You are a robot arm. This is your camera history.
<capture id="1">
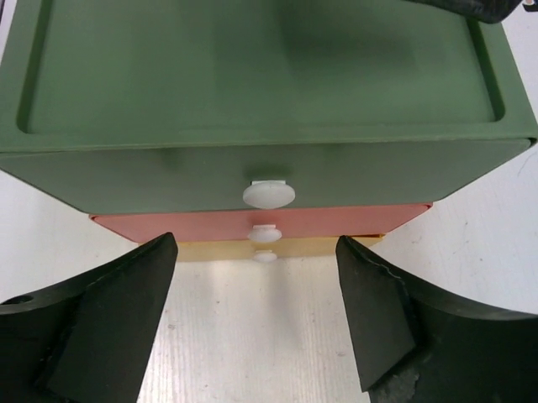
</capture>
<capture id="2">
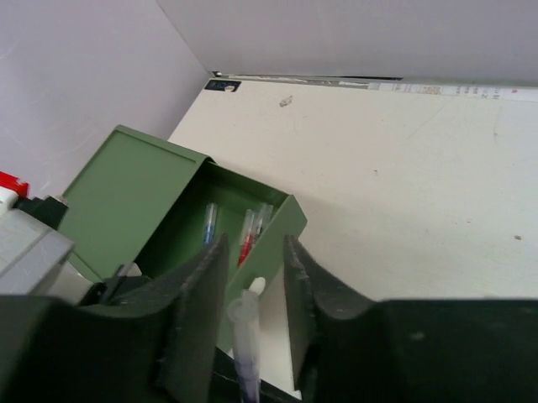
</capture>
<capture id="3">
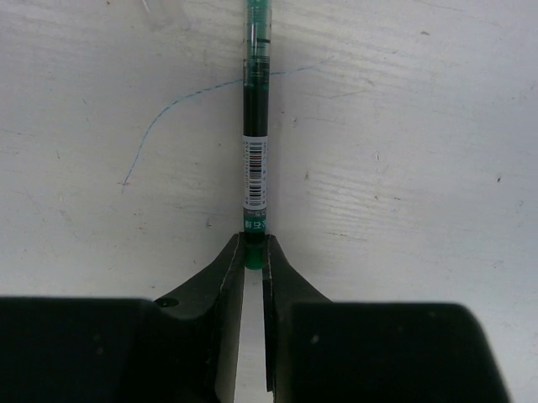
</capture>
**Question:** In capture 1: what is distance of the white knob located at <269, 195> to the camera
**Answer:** approx. 13.8 cm

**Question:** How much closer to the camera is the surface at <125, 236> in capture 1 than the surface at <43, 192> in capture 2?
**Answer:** 42.9 cm

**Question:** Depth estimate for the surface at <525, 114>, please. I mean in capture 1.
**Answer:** approx. 11.0 cm

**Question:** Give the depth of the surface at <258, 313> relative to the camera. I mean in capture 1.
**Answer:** approx. 29.6 cm

